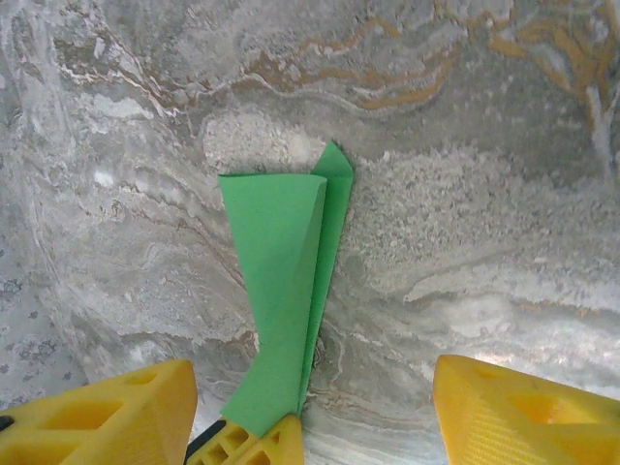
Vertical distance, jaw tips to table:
65mm.
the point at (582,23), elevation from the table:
0mm.
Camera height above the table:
119mm.
